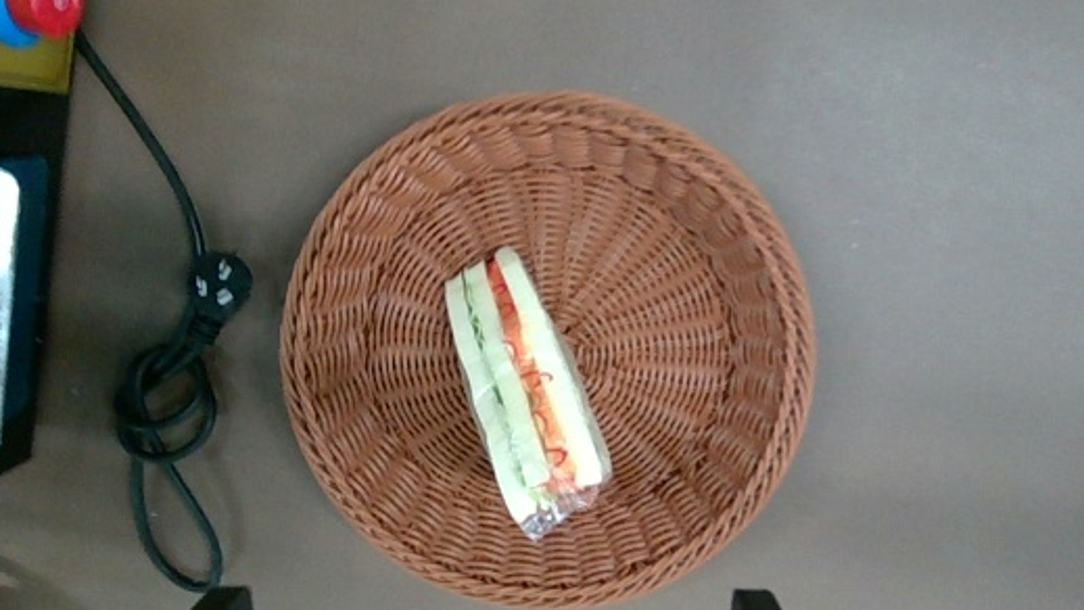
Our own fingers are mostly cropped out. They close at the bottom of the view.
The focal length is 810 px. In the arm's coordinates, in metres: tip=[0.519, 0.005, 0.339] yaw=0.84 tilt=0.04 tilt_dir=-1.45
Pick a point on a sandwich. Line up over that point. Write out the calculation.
Sandwich: at (521, 391)
Spot straight below the gripper: (545, 344)
Offset right in the picture ≈ -0.013 m
Offset up in the picture ≈ -0.022 m
Picture right, in the arm's axes = (cos(yaw), sin(yaw)) = (cos(0.84), sin(0.84)) = (0.667, 0.745)
Picture up, in the arm's axes = (-sin(yaw), cos(yaw)) = (-0.745, 0.667)
Move = offset right * picture right + offset up * picture up = -0.013 * (0.667, 0.745) + (-0.022) * (-0.745, 0.667) = (0.008, -0.024) m
Target = tip + move = (0.519, 0.005) + (0.008, -0.024) = (0.527, -0.019) m
Distance to move = sqrt(0.008^2 + (-0.024)^2) = 0.025 m
Already lined up (within 0.02 m)? 0.025 >= 0.02, so no
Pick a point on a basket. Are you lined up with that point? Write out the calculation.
Basket: at (700, 245)
Spot straight below the gripper: (545, 344)
Offset right in the picture ≈ 0.087 m
Offset up in the picture ≈ 0.045 m
Picture right, in the arm's axes = (cos(yaw), sin(yaw)) = (cos(0.84), sin(0.84)) = (0.667, 0.745)
Picture up, in the arm's axes = (-sin(yaw), cos(yaw)) = (-0.745, 0.667)
Move = offset right * picture right + offset up * picture up = 0.087 * (0.667, 0.745) + 0.045 * (-0.745, 0.667) = (0.025, 0.095) m
Target = tip + move = (0.519, 0.005) + (0.025, 0.095) = (0.544, 0.100) m
Distance to move = sqrt(0.025^2 + 0.095^2) = 0.098 m
Lined up (within 0.02 m)? 0.098 >= 0.02, so no
